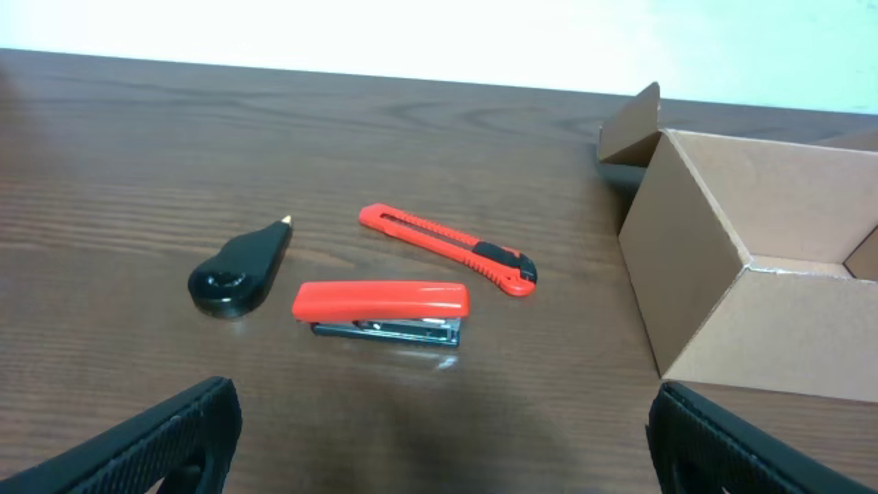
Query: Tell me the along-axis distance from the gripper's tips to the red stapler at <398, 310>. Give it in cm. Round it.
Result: 14 centimetres.
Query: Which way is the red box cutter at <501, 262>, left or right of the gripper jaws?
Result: Right.
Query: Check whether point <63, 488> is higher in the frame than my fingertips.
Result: No.
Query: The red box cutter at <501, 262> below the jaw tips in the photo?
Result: No.
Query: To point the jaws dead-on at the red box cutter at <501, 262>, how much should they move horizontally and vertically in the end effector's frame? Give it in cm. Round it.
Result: Move the gripper 4 centimetres right and 8 centimetres down.
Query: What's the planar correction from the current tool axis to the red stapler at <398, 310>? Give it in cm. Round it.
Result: The sideways and vertical offset from the gripper's axis to the red stapler at <398, 310> is 2 centimetres left and 7 centimetres down.
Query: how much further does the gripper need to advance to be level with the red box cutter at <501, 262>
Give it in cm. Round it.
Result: 21 centimetres.
